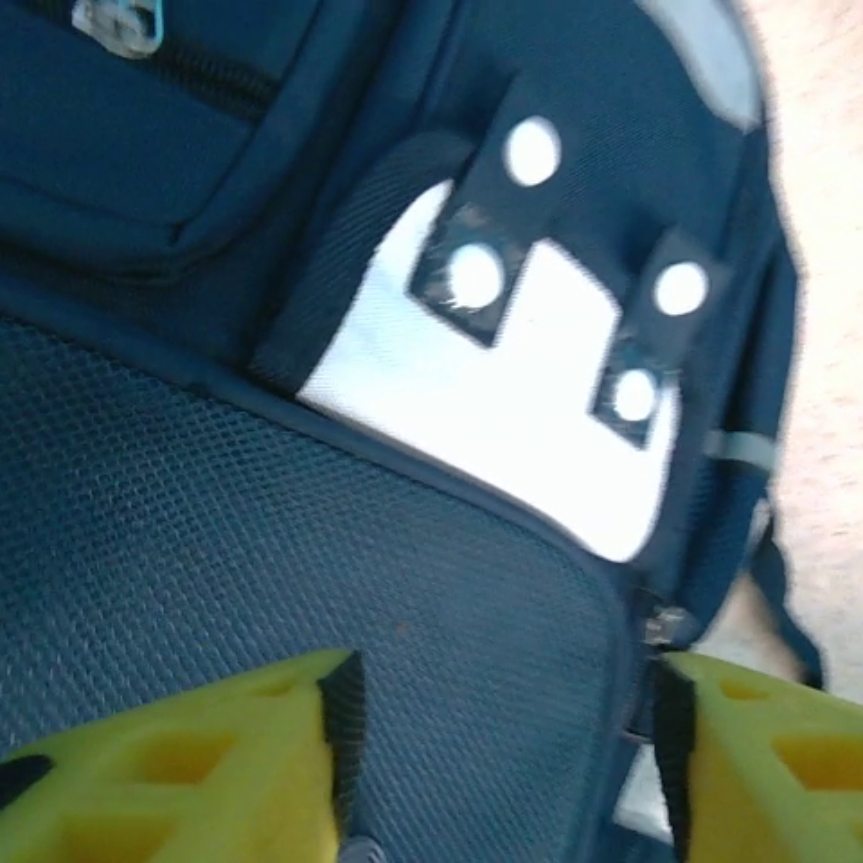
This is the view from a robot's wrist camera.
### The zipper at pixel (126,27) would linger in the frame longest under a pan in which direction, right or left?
left

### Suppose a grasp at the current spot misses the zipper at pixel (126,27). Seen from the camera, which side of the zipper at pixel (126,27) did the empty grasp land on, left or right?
right

